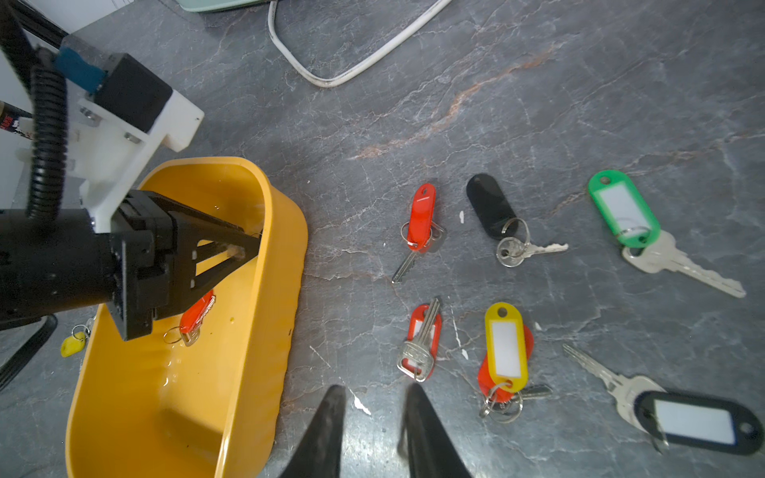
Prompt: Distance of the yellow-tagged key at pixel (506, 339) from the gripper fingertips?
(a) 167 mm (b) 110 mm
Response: (b) 110 mm

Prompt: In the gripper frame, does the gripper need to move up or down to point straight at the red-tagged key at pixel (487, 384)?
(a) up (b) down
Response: (b) down

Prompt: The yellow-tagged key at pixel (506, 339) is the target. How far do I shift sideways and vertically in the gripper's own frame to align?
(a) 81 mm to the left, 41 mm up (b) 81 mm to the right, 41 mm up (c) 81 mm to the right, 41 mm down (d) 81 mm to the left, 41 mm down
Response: (c) 81 mm to the right, 41 mm down

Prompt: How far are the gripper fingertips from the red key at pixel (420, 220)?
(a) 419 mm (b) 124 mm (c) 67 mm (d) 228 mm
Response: (b) 124 mm

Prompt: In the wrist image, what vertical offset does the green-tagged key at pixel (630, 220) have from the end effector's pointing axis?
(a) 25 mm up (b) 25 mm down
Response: (a) 25 mm up

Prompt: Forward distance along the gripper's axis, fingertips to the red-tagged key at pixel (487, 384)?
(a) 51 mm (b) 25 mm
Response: (a) 51 mm

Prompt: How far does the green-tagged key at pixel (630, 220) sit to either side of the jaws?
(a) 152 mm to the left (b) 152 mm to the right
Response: (b) 152 mm to the right

